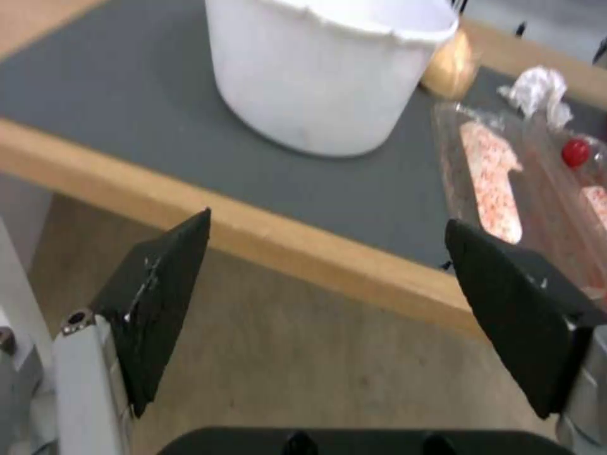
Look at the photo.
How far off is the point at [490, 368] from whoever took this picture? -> Its depth is about 1.158 m.
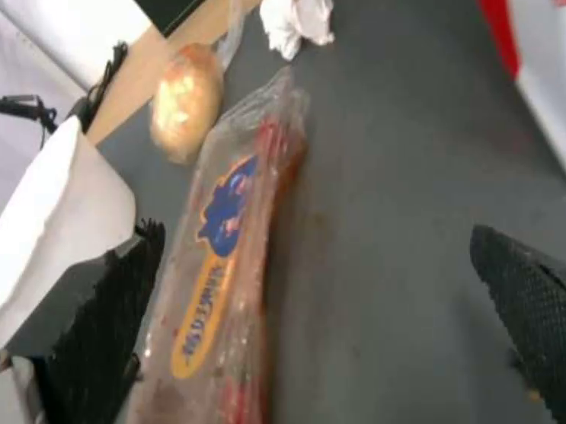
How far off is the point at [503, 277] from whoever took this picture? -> Its depth is about 0.102 m.
